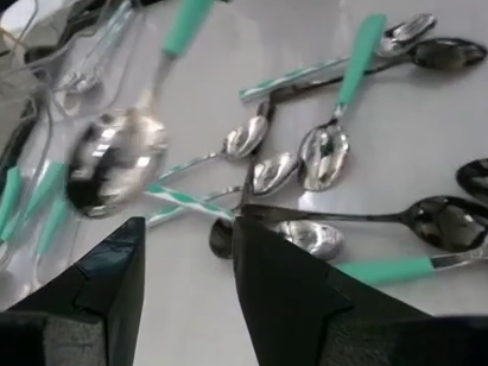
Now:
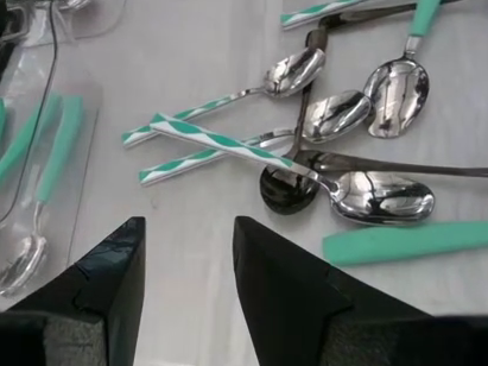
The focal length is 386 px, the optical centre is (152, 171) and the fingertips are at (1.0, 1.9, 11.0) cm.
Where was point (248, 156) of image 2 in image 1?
[201, 210]
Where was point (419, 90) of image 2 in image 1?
[343, 149]
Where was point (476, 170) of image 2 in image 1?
[384, 216]
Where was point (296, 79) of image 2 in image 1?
[244, 143]
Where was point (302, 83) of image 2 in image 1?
[249, 147]
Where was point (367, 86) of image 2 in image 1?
[302, 146]
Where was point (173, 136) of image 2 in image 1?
[144, 195]
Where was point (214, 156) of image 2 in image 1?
[176, 211]
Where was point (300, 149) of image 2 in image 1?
[246, 203]
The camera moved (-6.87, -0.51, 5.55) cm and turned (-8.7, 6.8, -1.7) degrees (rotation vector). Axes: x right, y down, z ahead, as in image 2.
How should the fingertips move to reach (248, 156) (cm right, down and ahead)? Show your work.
Match in image 1: (201, 210)
Lens distortion: small
With the camera's turn undone = (201, 210) rotated by (8.7, -6.8, 1.7) degrees = (154, 152)
Shift in x = 154 − 248 = -94 px
Pixels from centre = 154 − 152 = 2 px
Depth = (focal length × move right − pixels from centre × move ahead) / shift = (386 × (-6.87) − 2 × 5.55) / (-94) = (-2651.82 − 11.1) / (-94) = -2662.92 / (-94) = 28.3 cm
Right of the camera = (x − centre x) × depth / focal length = (248 − 152) × 28.3 / 386 = 7.0 cm
Down from the camera = (y − centre y) × depth / focal length = (156 − 171) × 28.3 / 386 = -1.1 cm
From the fingertips = (right, down, depth) − fingertips = (7.0, -1.1, 28.3) − (1.0, 1.9, 11.0) = (6.0, -3.0, 17.3) cm
Between the fingers? no
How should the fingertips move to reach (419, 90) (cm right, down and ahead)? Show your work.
Match in image 1: (343, 149)
Lens distortion: small
With the camera's turn undone = (343, 149) rotated by (8.7, -6.8, 1.7) degrees = (293, 97)
Shift in x = 293 − 419 = -126 px
Pixels from centre = 293 − 152 = 141 px
Depth = (focal length × move right − pixels from centre × move ahead) / shift = (386 × (-6.87) − 141 × 5.55) / (-126) = (-2651.82 − 782.55) / (-126) = -3434.37 / (-126) = 27.3 cm
Right of the camera ≈ 19.2 cm
Down from the camera ≈ -5.8 cm
From the fingertips = (right, down, depth) − fingertips = (19.2, -5.8, 27.3) − (1.0, 1.9, 11.0) = (18.2, -7.7, 16.3) cm
Between the fingers? no
